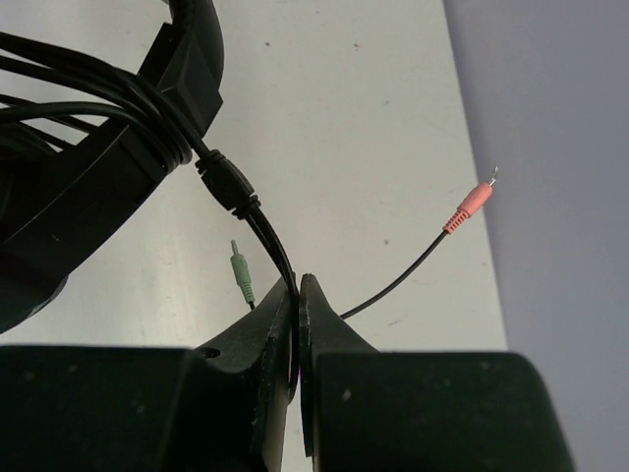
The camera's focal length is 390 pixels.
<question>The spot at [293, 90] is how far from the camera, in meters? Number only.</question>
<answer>0.493</answer>
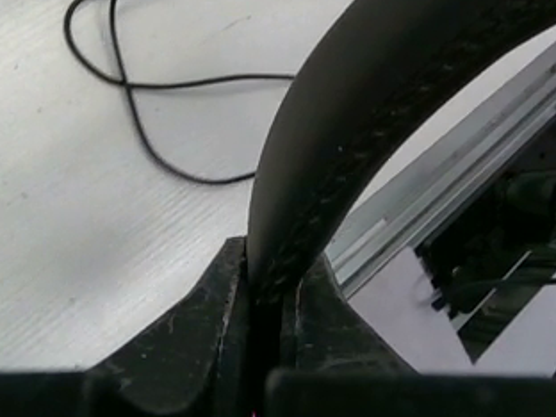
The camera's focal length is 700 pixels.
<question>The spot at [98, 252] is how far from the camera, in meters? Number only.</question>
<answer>0.418</answer>
